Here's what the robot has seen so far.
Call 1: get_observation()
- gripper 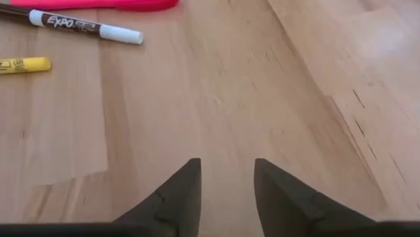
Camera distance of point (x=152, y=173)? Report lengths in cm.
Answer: 14.2 centimeters
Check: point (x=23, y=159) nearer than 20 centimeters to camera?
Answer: yes
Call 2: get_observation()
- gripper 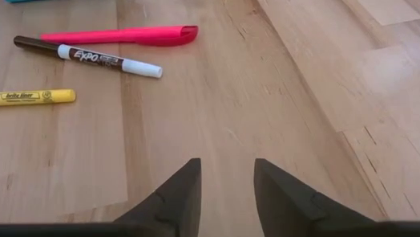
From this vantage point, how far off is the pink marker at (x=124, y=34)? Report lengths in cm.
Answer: 22.0 centimeters
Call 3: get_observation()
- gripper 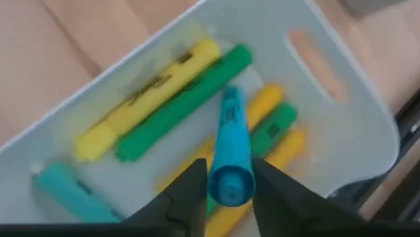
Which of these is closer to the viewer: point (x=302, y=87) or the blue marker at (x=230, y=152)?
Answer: the blue marker at (x=230, y=152)
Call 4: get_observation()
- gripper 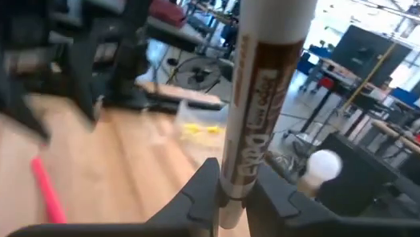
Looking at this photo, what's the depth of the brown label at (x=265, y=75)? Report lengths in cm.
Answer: 5.0 centimeters
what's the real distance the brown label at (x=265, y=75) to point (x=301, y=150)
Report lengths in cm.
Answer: 325.7 centimeters
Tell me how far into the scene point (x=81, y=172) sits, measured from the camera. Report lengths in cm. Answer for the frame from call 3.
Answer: 18.0 centimeters
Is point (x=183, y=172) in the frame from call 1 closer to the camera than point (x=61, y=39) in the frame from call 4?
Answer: yes
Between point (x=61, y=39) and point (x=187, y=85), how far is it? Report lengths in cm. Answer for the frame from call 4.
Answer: 266.1 centimeters
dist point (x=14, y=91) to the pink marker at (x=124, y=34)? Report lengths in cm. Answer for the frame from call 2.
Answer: 9.7 centimeters
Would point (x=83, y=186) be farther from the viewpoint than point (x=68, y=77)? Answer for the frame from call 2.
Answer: no
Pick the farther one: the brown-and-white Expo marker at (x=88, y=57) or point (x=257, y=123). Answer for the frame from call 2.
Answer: the brown-and-white Expo marker at (x=88, y=57)
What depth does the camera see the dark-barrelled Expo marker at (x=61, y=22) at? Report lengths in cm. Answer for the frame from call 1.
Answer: 19.1 centimeters
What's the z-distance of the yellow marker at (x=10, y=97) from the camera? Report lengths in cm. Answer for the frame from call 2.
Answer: 18.3 centimeters
